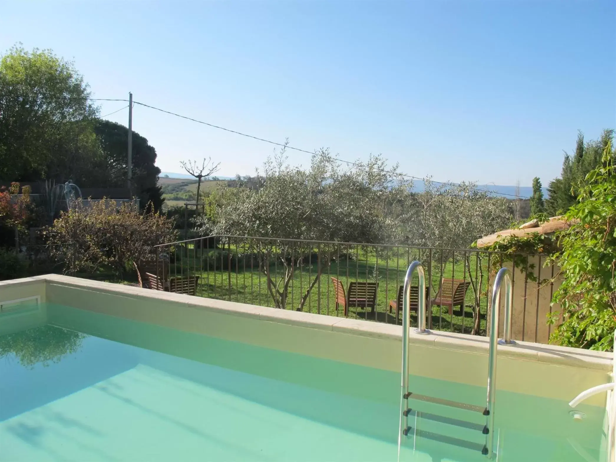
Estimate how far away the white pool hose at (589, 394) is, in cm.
238.3
